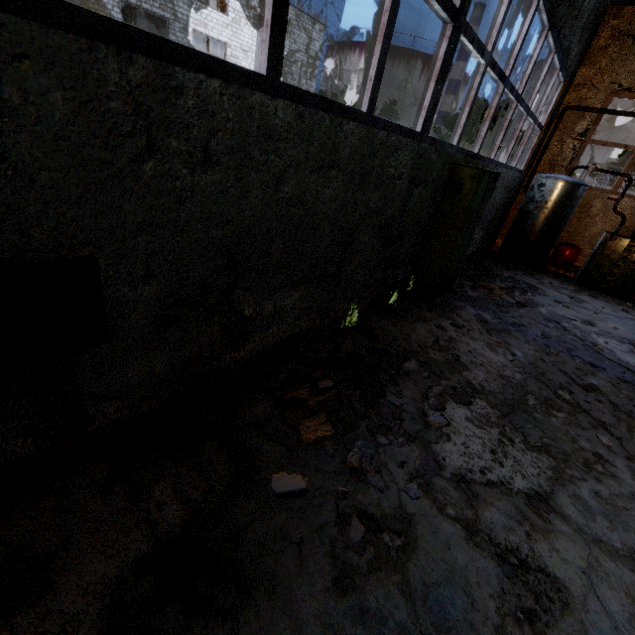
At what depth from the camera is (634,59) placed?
8.59 meters

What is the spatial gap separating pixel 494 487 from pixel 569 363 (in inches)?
141

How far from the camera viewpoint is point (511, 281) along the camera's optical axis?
878cm

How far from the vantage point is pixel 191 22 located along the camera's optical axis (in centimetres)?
2139

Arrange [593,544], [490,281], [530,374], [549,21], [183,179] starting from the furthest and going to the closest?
[490,281], [549,21], [530,374], [593,544], [183,179]

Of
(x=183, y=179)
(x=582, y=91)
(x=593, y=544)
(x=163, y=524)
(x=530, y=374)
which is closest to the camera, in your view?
(x=183, y=179)

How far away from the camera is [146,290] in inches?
85.3

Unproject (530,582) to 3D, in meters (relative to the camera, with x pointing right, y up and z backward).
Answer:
(1.53, -1.91, -2.28)

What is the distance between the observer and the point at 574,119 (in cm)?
964

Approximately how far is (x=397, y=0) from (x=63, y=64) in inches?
110

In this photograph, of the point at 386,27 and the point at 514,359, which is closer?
the point at 386,27

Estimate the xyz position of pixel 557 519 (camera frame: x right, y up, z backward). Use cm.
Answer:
(208, -176, -276)

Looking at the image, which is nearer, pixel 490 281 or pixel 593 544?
pixel 593 544

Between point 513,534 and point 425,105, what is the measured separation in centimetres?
460

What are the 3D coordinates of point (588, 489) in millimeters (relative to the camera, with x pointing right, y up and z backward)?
(2656, -1685, -3107)

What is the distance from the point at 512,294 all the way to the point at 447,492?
650cm

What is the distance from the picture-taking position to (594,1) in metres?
7.29

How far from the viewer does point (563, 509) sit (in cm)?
286

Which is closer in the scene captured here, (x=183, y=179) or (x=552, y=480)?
(x=183, y=179)

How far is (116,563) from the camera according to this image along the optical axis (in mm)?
1923

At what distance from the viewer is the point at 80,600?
1.75m

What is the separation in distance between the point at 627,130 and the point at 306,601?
108m

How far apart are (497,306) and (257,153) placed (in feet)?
21.1
